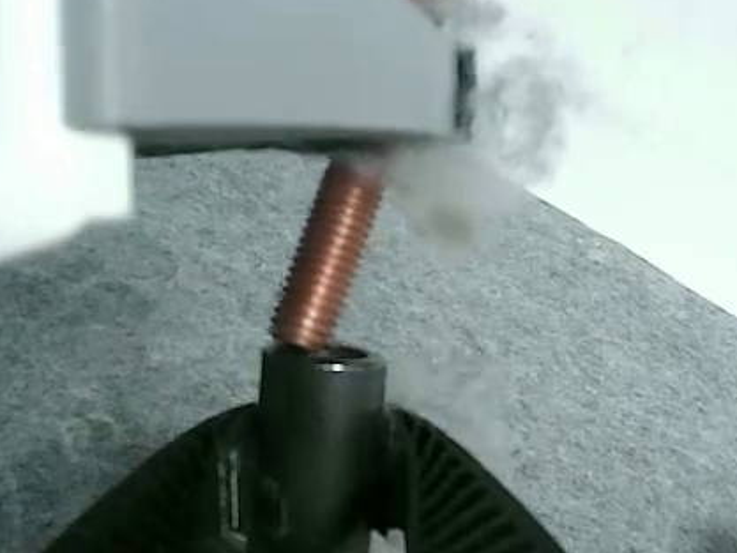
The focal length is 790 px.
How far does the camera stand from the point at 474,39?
4.33 inches

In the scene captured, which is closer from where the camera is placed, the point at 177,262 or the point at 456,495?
the point at 456,495

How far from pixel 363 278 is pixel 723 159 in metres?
0.207

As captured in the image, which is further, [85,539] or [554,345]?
[554,345]

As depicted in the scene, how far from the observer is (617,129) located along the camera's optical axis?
437mm

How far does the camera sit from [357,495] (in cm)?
11.5

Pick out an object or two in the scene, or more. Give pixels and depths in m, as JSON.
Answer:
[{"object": "black tubular sleeve", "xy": [311, 502], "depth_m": 0.112}]

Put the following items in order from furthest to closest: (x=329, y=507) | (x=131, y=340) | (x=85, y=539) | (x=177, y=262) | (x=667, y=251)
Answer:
(x=667, y=251) > (x=177, y=262) > (x=131, y=340) > (x=329, y=507) > (x=85, y=539)

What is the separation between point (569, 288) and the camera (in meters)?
0.405

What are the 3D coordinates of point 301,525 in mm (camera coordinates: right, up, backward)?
(-9, -35, -112)

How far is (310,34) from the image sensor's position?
78 mm

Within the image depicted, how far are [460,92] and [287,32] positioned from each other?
0.037 metres

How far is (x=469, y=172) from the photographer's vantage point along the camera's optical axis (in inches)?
4.28

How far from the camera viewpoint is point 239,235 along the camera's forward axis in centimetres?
34.4

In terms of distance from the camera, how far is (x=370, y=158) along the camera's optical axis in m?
0.109

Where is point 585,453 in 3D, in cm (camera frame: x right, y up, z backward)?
(8.5, -6.9, -31.3)

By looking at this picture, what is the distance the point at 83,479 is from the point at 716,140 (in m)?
0.345
